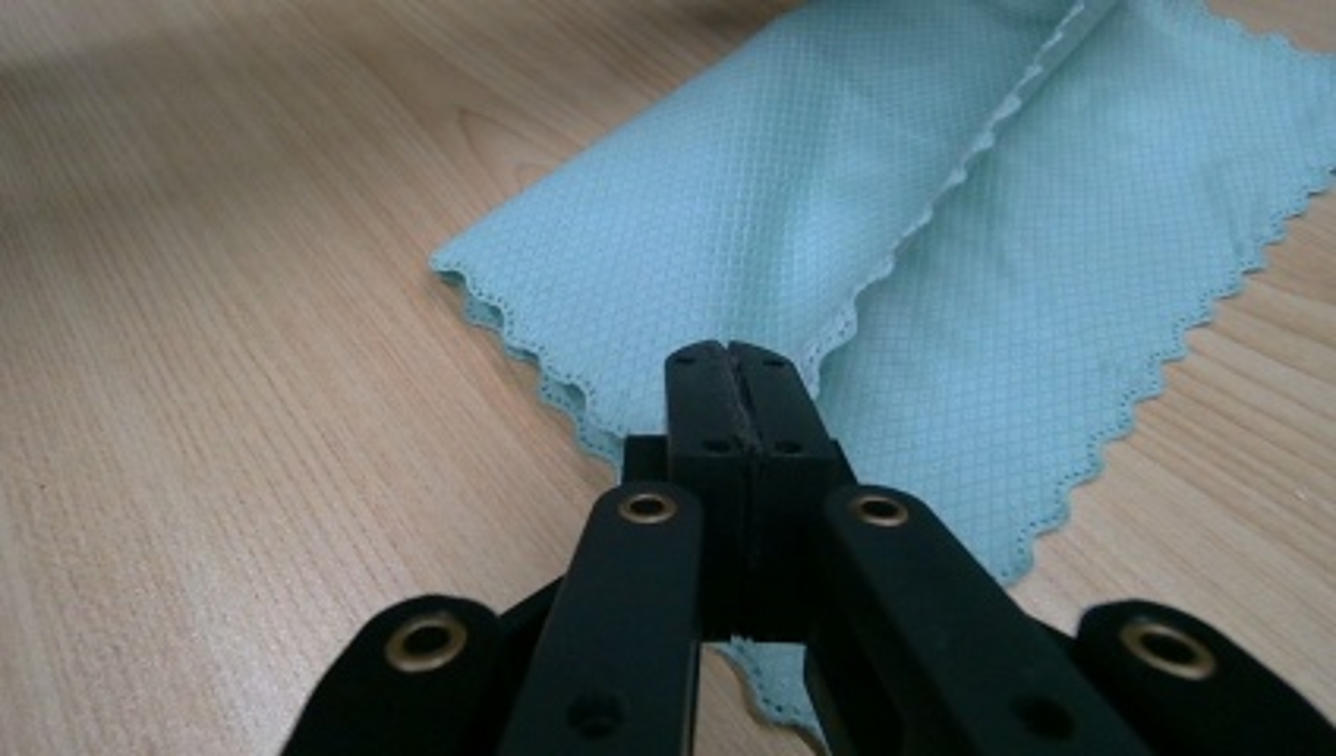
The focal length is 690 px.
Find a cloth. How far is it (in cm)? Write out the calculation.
Position in the image: (959, 193)
Endpoints: (719, 63), (1143, 396)
Apparent size = √((1143 - 719)² + (396 - 63)²) = 539 px
True size ≈ 13.4 cm
Distance from the camera = focal length × true size / apparent size = 690 × 13.4 / 539 = 17.2 cm
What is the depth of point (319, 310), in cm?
15.2
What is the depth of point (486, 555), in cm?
12.0
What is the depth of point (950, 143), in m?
0.185
